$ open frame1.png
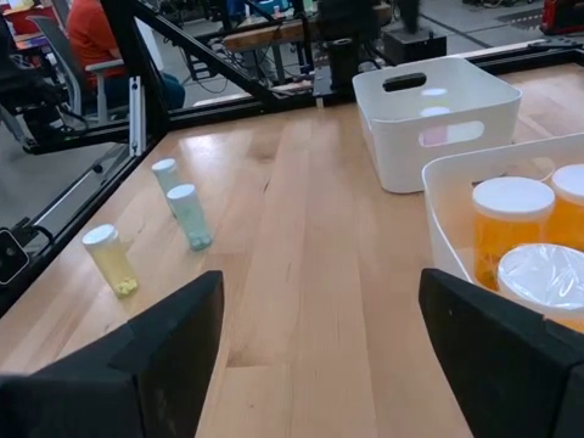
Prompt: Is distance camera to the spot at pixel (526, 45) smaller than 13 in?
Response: no

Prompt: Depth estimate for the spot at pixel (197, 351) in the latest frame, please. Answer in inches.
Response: about 3.3 in

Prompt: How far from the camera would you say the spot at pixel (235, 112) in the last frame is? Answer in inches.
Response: about 28.9 in

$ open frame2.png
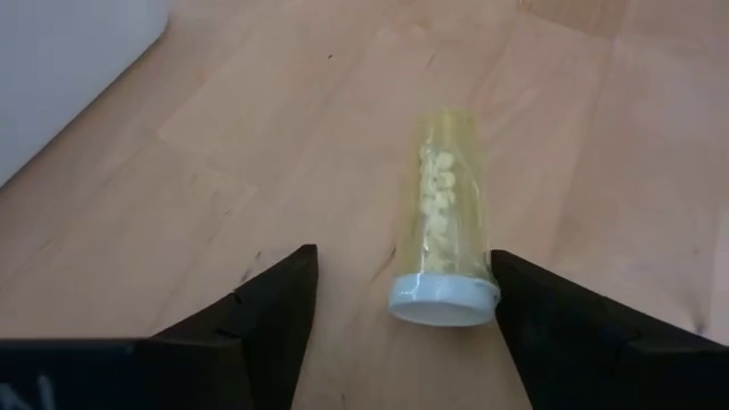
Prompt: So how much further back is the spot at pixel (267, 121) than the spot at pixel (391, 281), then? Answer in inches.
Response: about 0.8 in

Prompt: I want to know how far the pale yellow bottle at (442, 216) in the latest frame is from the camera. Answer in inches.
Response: about 3.9 in

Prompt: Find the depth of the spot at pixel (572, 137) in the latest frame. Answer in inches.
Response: about 4.8 in

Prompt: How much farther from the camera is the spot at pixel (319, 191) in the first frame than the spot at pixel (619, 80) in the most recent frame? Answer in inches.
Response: 12.3 in

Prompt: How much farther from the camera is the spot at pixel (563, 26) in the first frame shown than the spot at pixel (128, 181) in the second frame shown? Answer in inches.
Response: 126.6 in

